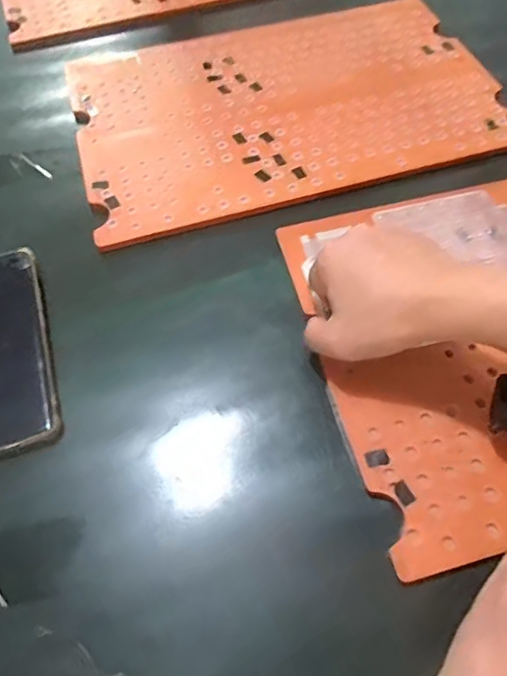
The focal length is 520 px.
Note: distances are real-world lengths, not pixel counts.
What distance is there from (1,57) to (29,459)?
48.4 cm

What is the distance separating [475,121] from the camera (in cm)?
48.9

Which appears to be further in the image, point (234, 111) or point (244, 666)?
point (234, 111)

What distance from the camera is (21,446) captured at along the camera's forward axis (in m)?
0.35

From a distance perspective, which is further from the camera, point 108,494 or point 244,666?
point 108,494

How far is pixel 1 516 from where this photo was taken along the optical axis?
339mm

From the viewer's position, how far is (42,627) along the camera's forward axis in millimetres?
307

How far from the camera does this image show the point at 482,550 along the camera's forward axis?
30.8 centimetres

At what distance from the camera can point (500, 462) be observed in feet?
1.08

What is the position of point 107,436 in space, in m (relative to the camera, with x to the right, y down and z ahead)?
(-0.100, 0.067, 0.365)

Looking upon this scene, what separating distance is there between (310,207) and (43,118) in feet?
0.97

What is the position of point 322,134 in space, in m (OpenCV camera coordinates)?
(0.067, -0.199, 0.489)

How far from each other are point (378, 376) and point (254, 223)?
171mm

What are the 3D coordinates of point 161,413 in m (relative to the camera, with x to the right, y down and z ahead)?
(-0.066, 0.054, 0.379)

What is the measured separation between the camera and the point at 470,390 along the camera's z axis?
1.167 ft

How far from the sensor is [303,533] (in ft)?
1.17

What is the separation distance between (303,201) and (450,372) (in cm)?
19.7

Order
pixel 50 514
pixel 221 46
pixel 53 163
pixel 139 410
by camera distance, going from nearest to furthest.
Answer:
pixel 50 514 < pixel 139 410 < pixel 53 163 < pixel 221 46

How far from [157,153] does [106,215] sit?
86 millimetres

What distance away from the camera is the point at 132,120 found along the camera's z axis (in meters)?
0.51

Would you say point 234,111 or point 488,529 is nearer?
point 488,529

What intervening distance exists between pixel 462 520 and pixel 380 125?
364mm

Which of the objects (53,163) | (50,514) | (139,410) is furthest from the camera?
(53,163)
